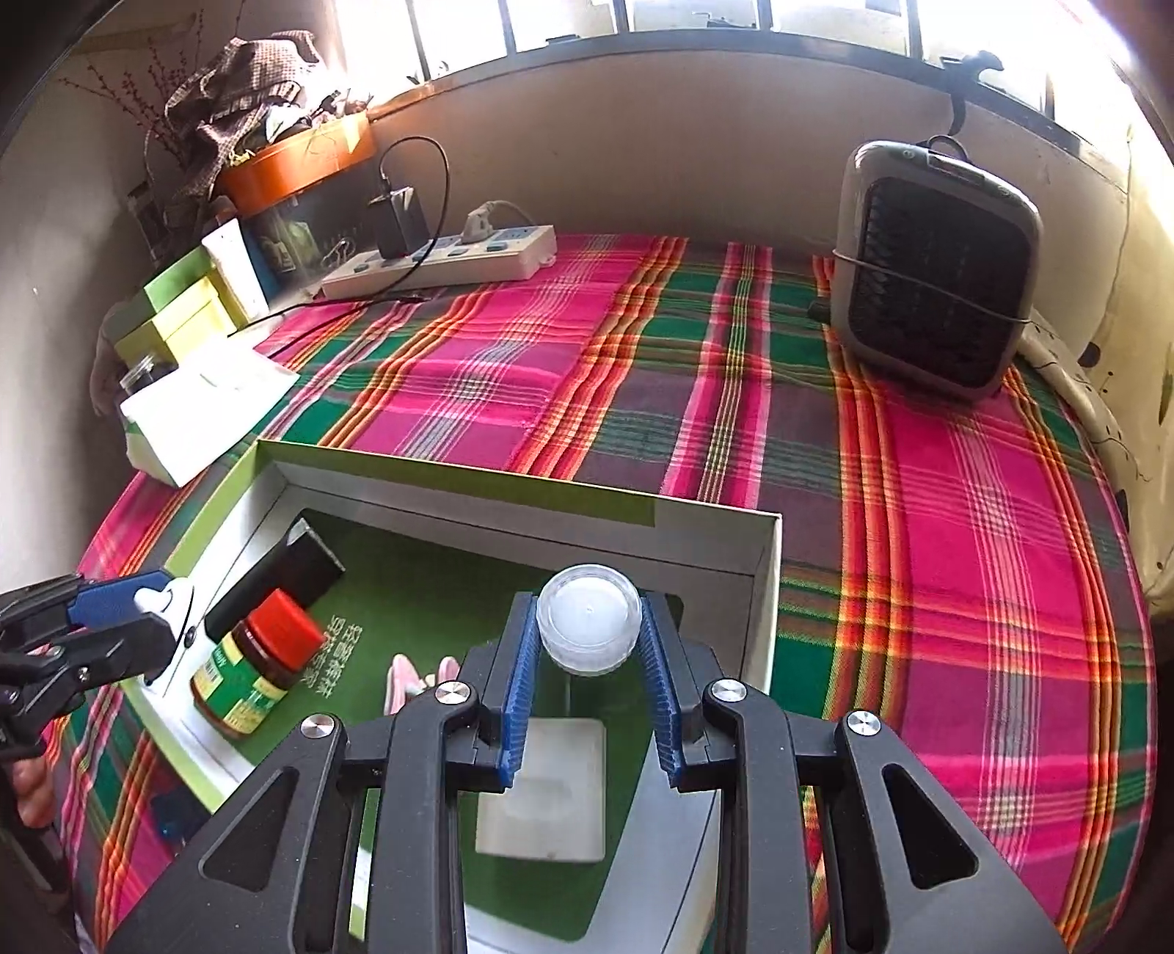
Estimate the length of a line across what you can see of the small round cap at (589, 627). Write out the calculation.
Actual span ≈ 3.0 cm
Endpoints: (589, 564), (589, 676)
Span in pixels = 676 - 564 = 112 px
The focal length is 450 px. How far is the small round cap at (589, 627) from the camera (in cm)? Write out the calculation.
Distance from the camera = focal length · actual span / span in pixels = 450 · 3.0 / 112 = 12.1 cm
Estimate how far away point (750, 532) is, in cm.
12.9
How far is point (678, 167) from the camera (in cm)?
35.5
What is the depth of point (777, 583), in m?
0.109
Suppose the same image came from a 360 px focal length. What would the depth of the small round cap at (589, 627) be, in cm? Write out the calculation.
Distance from the camera = focal length · actual span / span in pixels = 360 · 3.0 / 112 = 9.6 cm
